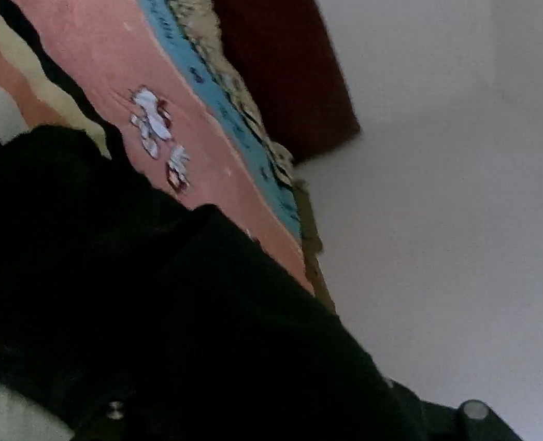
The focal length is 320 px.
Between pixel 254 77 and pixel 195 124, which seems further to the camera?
pixel 254 77

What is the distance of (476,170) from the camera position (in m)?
1.388

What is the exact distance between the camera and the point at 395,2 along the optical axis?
135.6cm

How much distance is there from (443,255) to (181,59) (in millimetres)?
1250

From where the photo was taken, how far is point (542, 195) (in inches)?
44.31

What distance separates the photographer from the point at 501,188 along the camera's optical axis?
4.119ft

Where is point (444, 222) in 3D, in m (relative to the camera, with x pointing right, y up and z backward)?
(0.782, 0.000, -1.293)

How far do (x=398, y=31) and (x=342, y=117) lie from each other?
2.069 ft

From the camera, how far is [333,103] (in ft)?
5.600

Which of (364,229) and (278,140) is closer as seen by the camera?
(364,229)

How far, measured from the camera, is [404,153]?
1686 millimetres

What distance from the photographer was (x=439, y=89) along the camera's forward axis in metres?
1.728

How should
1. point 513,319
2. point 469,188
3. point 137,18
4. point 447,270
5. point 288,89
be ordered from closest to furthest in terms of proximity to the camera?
point 137,18
point 513,319
point 447,270
point 469,188
point 288,89

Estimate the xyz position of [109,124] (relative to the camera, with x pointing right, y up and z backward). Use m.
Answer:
(-0.256, 0.152, -0.438)

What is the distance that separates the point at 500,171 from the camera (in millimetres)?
1312

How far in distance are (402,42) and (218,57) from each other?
105.5 cm

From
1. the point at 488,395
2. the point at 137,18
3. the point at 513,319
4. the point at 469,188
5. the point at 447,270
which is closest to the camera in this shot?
the point at 137,18

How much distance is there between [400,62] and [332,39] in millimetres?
440

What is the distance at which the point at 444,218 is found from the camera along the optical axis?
1.303 meters

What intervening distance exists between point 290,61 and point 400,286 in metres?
1.197

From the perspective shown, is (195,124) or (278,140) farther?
(278,140)

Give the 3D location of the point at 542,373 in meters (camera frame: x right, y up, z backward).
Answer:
(0.948, -0.530, -0.714)

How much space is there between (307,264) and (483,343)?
831 millimetres
